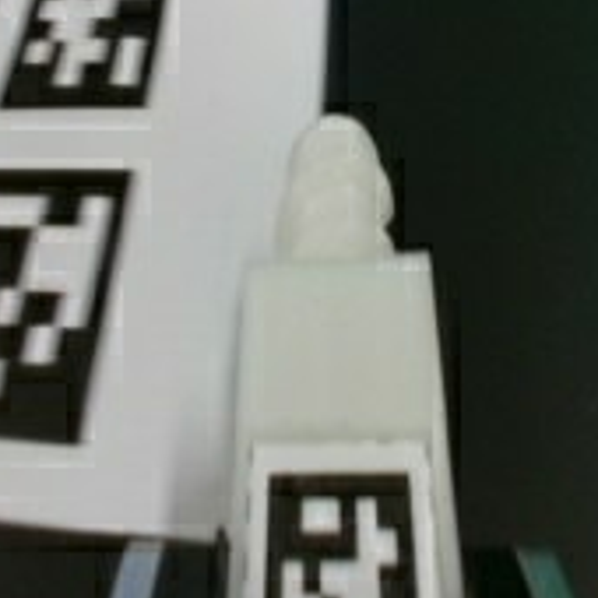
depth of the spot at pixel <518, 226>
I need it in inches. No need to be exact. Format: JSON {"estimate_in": 5}
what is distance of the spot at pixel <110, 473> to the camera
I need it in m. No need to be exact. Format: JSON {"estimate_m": 0.12}
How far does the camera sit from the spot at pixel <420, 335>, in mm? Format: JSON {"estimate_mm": 82}
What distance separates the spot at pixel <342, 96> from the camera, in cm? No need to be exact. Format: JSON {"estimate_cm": 15}
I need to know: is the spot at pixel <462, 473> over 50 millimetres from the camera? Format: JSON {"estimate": true}
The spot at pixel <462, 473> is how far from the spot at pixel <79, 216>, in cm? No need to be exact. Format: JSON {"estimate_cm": 10}
